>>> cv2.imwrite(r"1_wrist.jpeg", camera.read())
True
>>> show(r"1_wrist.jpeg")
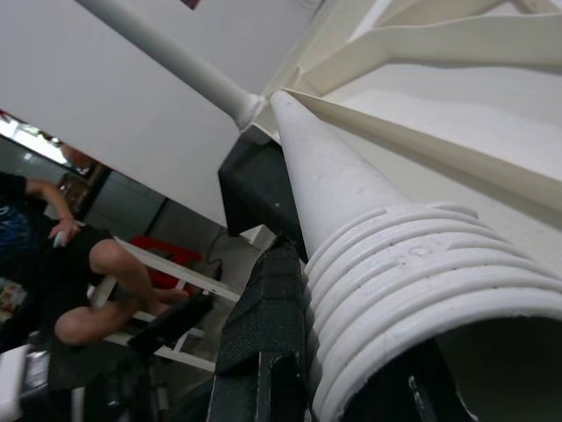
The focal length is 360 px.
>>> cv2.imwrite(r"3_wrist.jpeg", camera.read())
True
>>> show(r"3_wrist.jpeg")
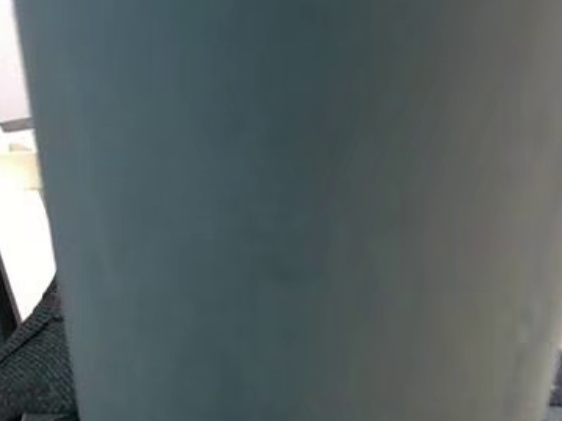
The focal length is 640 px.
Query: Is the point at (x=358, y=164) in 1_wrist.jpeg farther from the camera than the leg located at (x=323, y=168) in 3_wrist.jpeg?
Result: yes
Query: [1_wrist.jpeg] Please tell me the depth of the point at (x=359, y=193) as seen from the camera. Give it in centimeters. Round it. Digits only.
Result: 10
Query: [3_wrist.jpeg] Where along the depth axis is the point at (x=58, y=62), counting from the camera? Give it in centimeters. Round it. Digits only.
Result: 5
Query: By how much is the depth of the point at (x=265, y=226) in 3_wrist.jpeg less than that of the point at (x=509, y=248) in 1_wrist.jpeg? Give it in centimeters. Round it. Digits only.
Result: 2
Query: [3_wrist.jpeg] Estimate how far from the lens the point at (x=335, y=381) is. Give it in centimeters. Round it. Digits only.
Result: 6
